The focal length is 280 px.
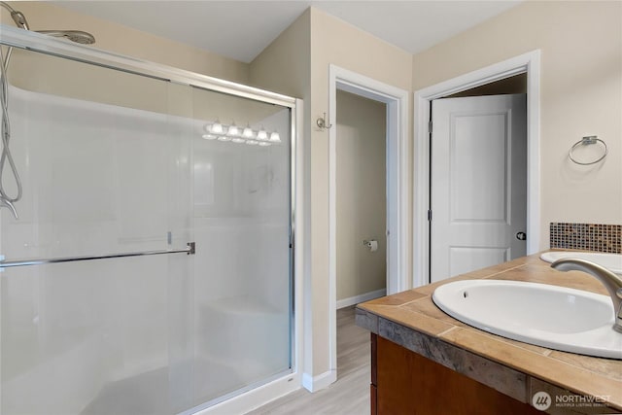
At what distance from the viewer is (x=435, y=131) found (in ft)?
7.61

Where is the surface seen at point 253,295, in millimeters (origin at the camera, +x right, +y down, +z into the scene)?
(-388, 593, 1899)

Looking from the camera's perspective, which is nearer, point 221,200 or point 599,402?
point 599,402

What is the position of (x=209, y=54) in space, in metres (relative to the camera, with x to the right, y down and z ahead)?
(-0.87, -1.31, 2.43)

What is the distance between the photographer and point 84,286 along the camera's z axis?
5.06ft

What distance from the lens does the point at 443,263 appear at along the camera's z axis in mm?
2311

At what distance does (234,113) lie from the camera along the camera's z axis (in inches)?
70.2

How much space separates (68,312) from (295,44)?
6.90 ft

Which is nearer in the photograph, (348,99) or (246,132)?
(246,132)

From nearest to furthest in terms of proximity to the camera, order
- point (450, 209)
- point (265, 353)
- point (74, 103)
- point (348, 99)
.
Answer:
point (74, 103) < point (265, 353) < point (450, 209) < point (348, 99)

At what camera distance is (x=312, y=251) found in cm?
184

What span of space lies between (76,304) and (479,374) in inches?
73.4

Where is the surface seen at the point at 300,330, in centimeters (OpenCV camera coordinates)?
(-7, 82, 189)

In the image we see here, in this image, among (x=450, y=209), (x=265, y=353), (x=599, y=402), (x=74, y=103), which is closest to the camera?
(x=599, y=402)

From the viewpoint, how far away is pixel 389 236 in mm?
2432

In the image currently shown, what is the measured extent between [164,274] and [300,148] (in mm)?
1148

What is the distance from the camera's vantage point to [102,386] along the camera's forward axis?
1.53 m

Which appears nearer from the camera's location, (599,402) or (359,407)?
(599,402)

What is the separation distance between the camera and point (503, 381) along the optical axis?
0.46 metres

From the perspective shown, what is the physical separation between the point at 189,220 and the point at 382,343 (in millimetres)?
1352

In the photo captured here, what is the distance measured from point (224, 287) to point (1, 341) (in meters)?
1.02

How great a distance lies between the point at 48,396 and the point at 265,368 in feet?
3.65

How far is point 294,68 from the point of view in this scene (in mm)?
1980
